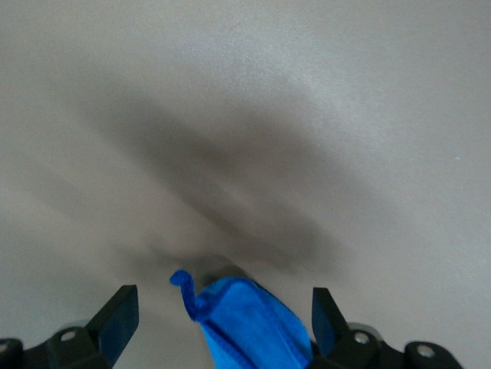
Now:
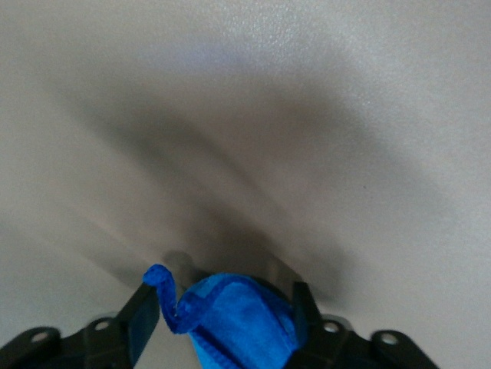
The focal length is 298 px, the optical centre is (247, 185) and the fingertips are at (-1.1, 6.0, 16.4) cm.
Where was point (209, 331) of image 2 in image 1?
[217, 324]
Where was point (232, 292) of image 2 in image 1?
[235, 292]
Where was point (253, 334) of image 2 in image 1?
[252, 326]
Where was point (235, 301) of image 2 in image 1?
[238, 299]
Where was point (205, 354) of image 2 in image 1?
[214, 343]
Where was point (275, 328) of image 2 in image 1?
[272, 323]
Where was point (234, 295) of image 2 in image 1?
[237, 294]
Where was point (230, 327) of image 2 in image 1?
[234, 320]
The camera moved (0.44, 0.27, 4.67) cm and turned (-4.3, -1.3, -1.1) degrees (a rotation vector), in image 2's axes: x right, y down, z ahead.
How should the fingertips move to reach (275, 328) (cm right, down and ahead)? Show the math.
Match in image 1: (272, 323)
Lens distortion: small
Without the rotation = (272, 323) rotated by (4.3, 1.3, 1.1) degrees = (276, 297)
Parallax in y = 297 - 328 = -31 px
Pixels from centre = 297 - 185 = 112 px
Depth = (focal length * move down - pixels from centre * move ahead) / parallax = (298 * 0.27 - 112 * 4.67) / (-31) = (80.46 - 523.04) / (-31) = -442.58 / (-31) = 14.3 cm
Right of the camera = (x - centre x) * depth / focal length = (275 - 247) * 14.3 / 298 = 1.3 cm
Down from the camera = (y - centre y) * depth / focal length = (328 - 185) * 14.3 / 298 = 6.9 cm
From the fingertips = (right, down, depth) - fingertips = (1.3, 6.9, 14.3) - (-1.1, 6.0, 16.4) = (2.4, 0.9, -2.1) cm
If I closed now, would that point be between the fingertips? maybe
